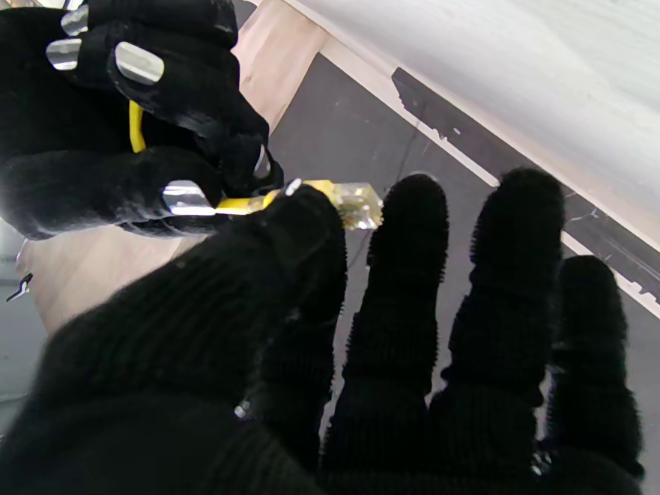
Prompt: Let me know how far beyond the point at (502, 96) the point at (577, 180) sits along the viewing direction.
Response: About 93 millimetres.

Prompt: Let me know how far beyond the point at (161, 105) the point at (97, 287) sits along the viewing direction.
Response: About 968 millimetres.

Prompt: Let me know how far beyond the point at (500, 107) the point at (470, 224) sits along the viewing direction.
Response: About 134 millimetres.

